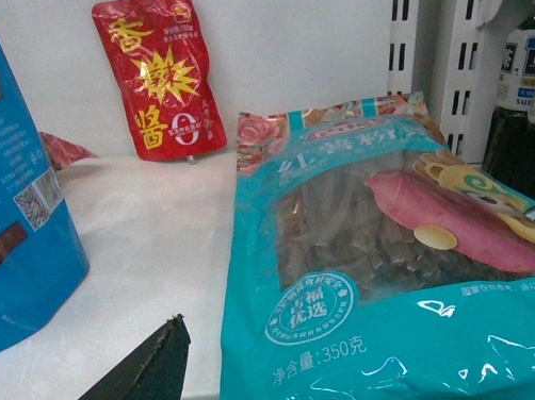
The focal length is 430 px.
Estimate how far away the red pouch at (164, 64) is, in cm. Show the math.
Physical size ≈ 9.2 cm
Edge pixels: (116, 80), (206, 51)
Size in pixels = √((206 − 116)² + (80 − 51)²) = 95 px
Depth = focal length × physical size / size in pixels = 430 × 9.2 / 95 = 41.6 cm
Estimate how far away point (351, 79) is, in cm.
45.7
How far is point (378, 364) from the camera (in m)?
0.152
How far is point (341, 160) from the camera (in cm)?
30.7
